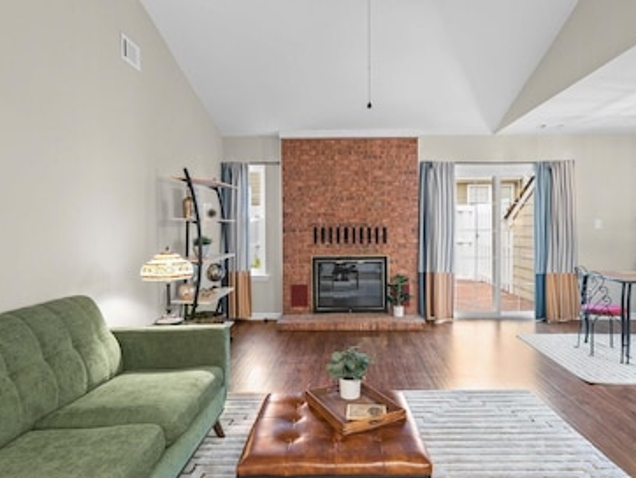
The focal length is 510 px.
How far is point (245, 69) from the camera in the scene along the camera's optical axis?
219 inches

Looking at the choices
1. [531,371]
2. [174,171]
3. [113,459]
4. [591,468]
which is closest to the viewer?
[113,459]

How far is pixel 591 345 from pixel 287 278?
3.82m

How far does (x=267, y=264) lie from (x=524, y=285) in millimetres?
3813

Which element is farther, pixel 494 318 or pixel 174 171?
pixel 494 318

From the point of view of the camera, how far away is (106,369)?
9.45 ft

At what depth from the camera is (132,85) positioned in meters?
4.24

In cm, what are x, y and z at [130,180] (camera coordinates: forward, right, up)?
(418, -150, 47)

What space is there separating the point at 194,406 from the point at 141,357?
0.75 metres

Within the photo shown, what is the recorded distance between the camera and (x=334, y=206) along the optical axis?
7.00 meters

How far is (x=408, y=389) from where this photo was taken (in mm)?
4006

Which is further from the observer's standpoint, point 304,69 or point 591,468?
point 304,69

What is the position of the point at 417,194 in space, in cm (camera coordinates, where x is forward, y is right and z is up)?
(695, 137, 61)

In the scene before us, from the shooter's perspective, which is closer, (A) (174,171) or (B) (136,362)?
(B) (136,362)

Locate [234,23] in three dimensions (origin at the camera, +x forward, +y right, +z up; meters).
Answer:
(4.87, -0.77, 2.01)

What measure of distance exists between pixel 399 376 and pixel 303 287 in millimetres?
2875

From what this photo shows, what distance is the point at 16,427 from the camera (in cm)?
214

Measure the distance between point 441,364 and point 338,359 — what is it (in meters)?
2.66

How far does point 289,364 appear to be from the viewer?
4878 mm

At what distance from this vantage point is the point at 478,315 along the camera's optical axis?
707 centimetres

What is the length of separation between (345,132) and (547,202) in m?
2.93

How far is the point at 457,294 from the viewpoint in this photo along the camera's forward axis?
26.7ft

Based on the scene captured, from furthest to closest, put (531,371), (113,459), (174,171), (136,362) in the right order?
(174,171), (531,371), (136,362), (113,459)
